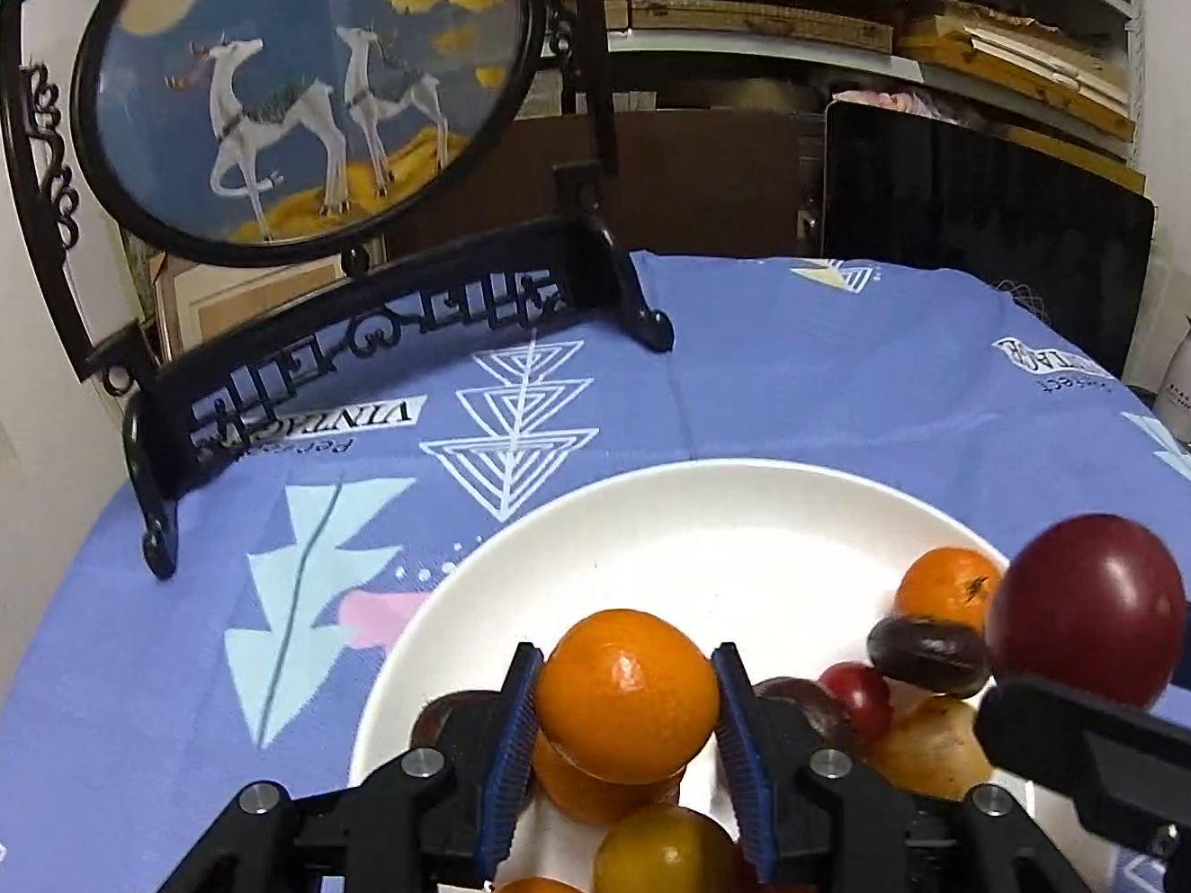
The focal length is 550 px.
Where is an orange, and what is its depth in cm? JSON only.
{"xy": [628, 697], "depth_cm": 9.8}
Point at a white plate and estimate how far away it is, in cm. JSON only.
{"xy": [722, 517], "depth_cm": 23.0}
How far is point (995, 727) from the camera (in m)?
0.068
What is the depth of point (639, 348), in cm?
39.2
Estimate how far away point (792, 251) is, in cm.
99.2
